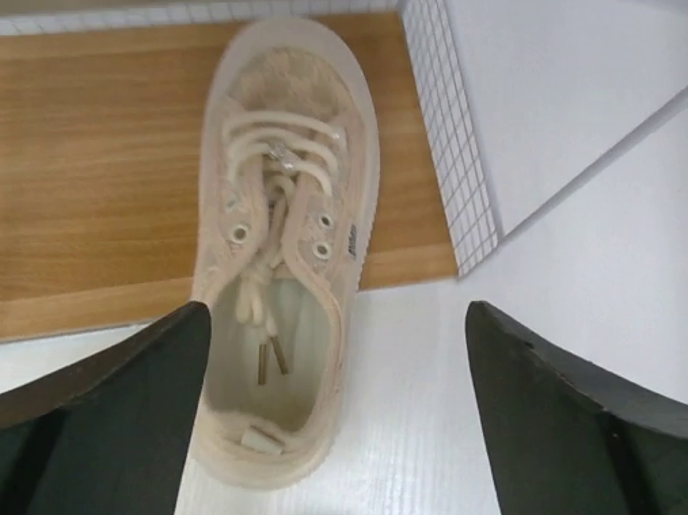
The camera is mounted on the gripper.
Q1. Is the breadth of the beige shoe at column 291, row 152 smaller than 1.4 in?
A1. no

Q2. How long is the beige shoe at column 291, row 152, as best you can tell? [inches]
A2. It's about 9.1 in long.

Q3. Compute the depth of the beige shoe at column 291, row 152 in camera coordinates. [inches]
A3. The camera is 9.5 in from the beige shoe at column 291, row 152.

